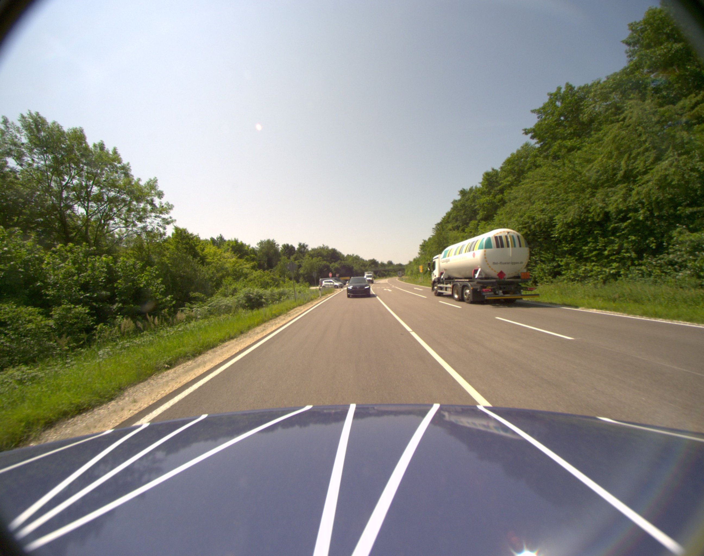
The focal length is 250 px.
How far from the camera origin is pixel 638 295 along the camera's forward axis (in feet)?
33.7

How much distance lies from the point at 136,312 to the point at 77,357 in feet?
9.70

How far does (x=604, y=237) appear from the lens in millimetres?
14047

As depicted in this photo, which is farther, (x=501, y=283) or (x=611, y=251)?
(x=611, y=251)

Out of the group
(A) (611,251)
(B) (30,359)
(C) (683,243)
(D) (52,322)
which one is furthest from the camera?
(A) (611,251)

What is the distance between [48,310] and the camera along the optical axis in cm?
829

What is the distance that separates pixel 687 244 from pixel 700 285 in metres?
1.75

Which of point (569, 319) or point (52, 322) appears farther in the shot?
point (569, 319)

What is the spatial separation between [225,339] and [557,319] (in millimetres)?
11090

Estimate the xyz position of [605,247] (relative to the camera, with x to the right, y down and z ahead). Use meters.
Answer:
(14.43, -1.91, 14.18)

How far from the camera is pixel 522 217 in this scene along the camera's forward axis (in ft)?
62.3

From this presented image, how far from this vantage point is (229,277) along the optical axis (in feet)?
66.5

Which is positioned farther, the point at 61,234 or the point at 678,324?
the point at 61,234

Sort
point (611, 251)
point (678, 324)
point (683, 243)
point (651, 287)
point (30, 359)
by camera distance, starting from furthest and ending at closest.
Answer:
point (611, 251) > point (651, 287) > point (683, 243) > point (678, 324) > point (30, 359)

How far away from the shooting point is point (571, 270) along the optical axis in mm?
15908

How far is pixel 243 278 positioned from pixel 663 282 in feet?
87.6

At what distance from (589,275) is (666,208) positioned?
509 centimetres

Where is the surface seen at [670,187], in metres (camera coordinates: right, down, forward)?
(14.25, -4.19, 11.11)

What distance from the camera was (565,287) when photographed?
14.3 meters

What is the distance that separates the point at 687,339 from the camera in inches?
227

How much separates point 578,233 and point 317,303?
16.9m

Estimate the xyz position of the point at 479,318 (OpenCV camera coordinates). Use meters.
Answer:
(4.78, 1.42, 9.37)

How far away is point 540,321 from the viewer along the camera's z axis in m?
9.14
